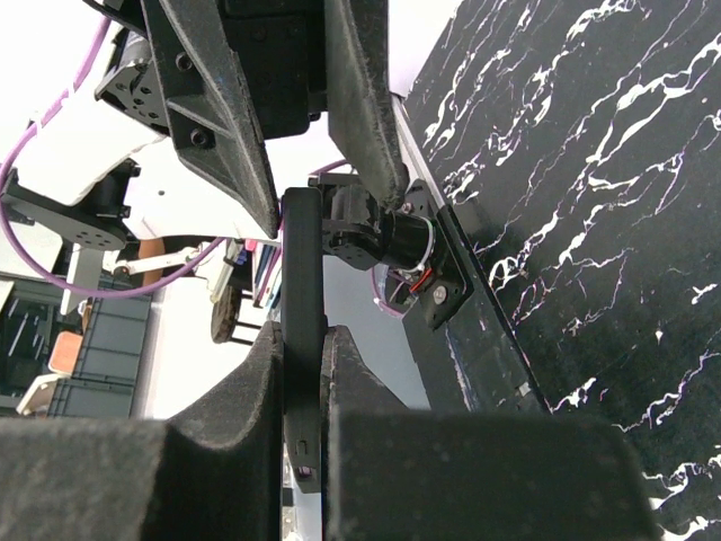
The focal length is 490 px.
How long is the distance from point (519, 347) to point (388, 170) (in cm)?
28.8

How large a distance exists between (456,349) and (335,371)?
1.306 ft

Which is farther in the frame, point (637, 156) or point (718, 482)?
point (637, 156)

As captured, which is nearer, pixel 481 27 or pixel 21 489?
pixel 21 489

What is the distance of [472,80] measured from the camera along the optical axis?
0.568 metres

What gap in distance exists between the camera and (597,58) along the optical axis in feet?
1.332

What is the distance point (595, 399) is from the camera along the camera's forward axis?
1.104 feet

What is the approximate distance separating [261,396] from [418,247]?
458mm

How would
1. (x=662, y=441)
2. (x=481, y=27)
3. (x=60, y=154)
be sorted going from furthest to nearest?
(x=481, y=27), (x=60, y=154), (x=662, y=441)

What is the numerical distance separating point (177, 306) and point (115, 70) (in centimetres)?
244.0

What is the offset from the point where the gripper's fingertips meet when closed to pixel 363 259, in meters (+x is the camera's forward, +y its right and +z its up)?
(0.360, 0.018, 0.030)

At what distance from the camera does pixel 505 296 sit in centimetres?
43.7

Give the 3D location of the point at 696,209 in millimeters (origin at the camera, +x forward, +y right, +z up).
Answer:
(307, 205, 37)

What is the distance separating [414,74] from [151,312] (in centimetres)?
229.0

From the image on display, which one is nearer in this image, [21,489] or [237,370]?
[21,489]

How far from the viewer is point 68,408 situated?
90.51 inches

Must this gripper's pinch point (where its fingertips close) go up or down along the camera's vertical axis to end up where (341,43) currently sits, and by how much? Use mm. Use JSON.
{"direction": "up", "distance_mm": 101}

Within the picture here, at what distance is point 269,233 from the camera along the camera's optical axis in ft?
0.504

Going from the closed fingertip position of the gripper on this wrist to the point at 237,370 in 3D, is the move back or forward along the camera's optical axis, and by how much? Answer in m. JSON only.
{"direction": "back", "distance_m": 0.046}

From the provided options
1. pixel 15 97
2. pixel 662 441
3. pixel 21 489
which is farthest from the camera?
pixel 15 97

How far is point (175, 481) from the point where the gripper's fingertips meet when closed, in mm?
112

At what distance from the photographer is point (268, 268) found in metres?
0.990

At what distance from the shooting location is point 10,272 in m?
2.717

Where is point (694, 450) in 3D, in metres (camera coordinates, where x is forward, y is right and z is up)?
(0.276, 0.184, -0.099)

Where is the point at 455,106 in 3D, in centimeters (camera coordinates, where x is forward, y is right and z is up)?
(58.9, 11.2, 19.5)

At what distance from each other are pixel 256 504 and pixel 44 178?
457 mm

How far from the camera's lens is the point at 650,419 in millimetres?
301
